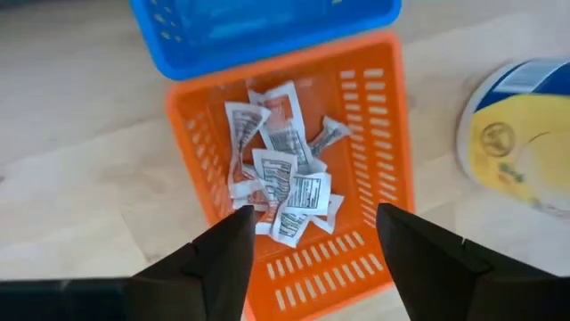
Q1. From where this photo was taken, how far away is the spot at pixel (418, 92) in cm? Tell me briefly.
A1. Somewhere near 21.6 cm.

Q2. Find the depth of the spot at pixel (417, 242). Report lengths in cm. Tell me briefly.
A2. Depth: 7.7 cm.

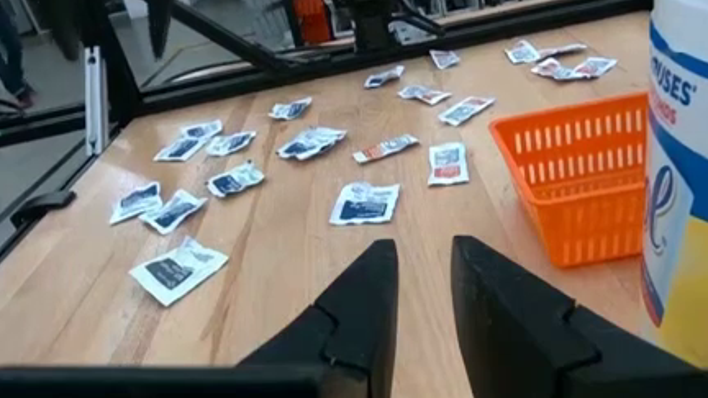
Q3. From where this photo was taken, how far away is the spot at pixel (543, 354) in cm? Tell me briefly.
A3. Somewhere near 6.3 cm.

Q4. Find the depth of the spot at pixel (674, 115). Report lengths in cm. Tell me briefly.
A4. Depth: 11.3 cm.

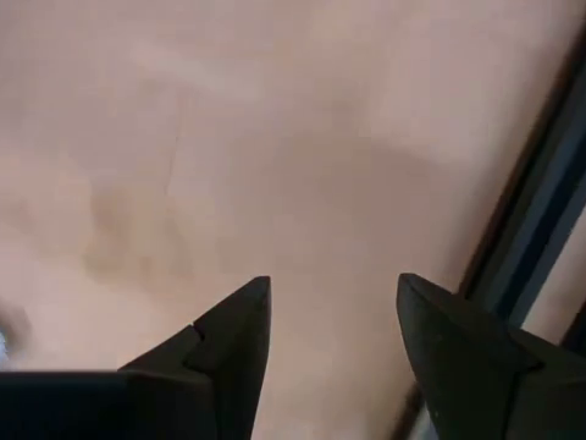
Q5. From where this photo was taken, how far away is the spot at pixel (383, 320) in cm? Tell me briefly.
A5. Somewhere near 17.8 cm.

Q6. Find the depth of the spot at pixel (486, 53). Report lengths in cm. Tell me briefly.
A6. Depth: 14.5 cm.

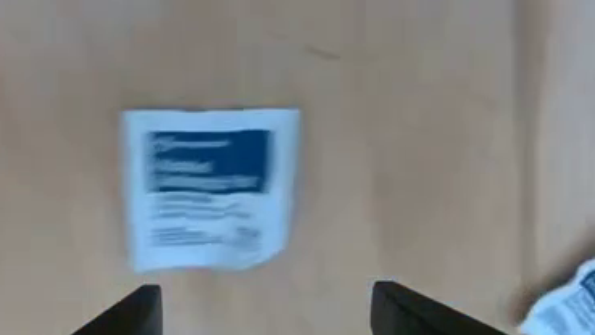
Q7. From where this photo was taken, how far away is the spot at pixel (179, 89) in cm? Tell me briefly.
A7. Somewhere near 14.1 cm.

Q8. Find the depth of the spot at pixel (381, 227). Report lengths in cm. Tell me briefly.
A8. Depth: 17.0 cm.

